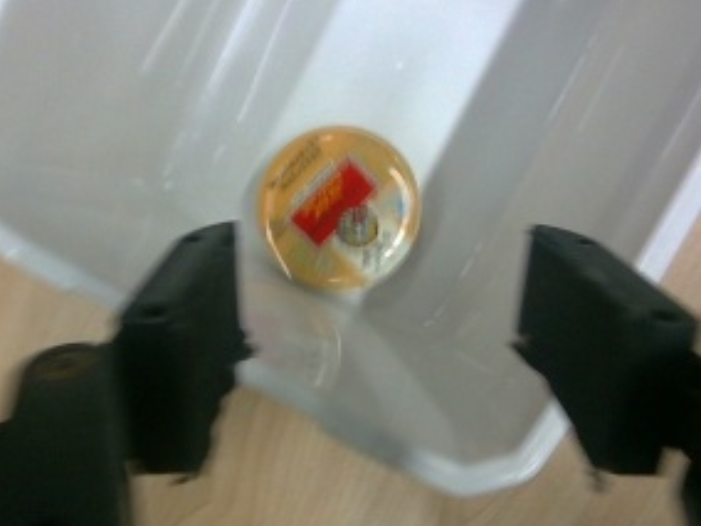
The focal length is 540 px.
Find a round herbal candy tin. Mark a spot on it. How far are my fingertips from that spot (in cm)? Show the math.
Where the fingertips would meet: at (378, 282), depth ≈ 11.4 cm
Round herbal candy tin: at (339, 216), depth ≈ 22.5 cm
Ahead = object depth − fingertip depth = 22.5 − 11.4 = 11.1 cm
Right of the fingertips ≈ -0.7 cm
Down from the fingertips ≈ -2.1 cm
Distance = √(ahead² + right² + down²) = √(11.1² + (-0.7)² + (-2.1)²) = 11.3 cm
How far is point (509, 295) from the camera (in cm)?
25.3
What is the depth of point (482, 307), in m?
0.254
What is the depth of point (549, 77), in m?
0.245
